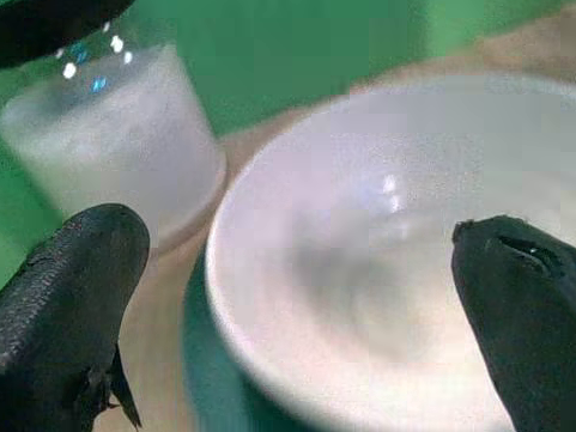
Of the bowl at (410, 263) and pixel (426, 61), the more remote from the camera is pixel (426, 61).
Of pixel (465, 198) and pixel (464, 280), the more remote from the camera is pixel (465, 198).
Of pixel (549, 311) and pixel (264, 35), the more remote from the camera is pixel (264, 35).
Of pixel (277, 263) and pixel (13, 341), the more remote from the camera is pixel (277, 263).
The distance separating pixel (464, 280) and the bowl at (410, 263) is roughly 123 mm.
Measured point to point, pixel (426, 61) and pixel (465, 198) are 183 mm apart.
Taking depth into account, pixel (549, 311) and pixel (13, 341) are 72 mm apart.
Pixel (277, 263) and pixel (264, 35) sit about 189 mm from each other.
